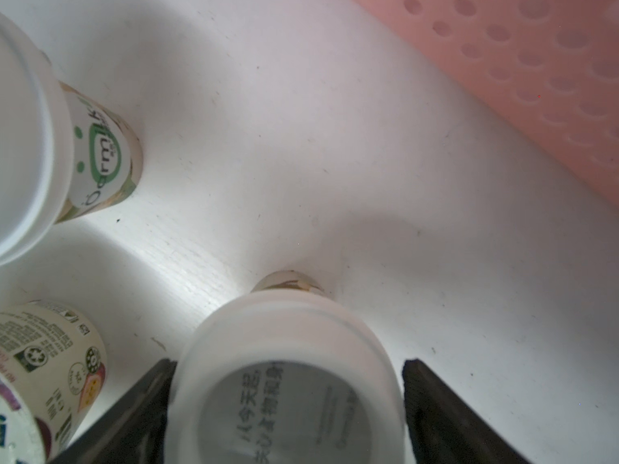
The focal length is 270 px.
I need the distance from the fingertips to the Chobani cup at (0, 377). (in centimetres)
9.9 cm
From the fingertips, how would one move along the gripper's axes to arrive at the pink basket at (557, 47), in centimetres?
9.0 cm to the right, then 9.5 cm up, then 4.3 cm forward
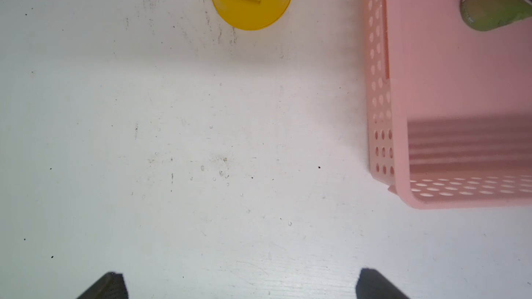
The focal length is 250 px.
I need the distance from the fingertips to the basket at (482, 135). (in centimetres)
29.8 cm
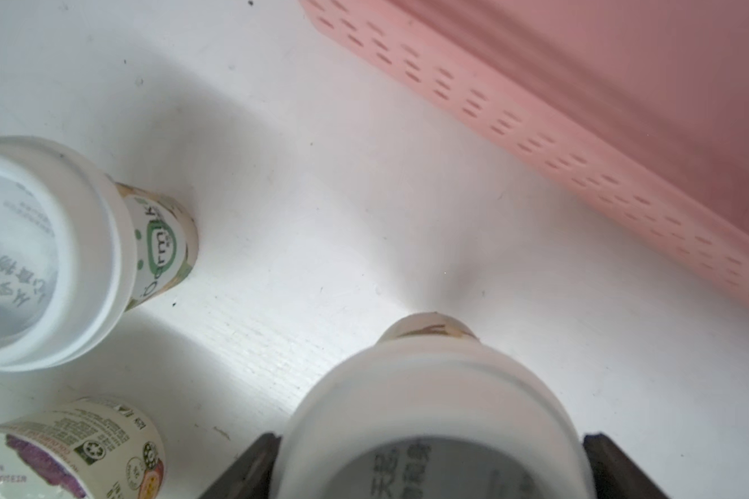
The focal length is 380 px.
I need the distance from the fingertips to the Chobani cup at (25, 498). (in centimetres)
16.1 cm
